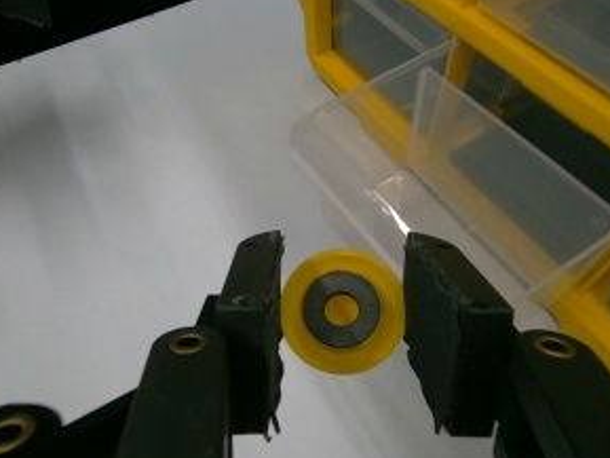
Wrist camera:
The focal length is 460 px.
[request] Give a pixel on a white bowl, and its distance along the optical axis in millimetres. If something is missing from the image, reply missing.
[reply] missing
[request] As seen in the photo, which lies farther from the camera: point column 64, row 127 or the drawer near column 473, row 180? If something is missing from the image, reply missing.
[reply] point column 64, row 127
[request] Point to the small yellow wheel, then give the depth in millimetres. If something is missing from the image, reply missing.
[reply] column 342, row 311, 86 millimeters
